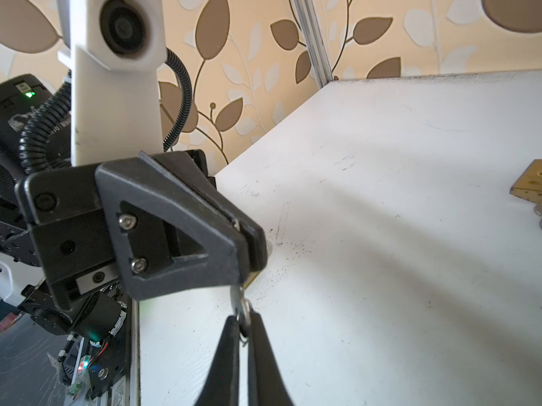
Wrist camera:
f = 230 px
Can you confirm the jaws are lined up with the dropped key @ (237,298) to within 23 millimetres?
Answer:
Yes
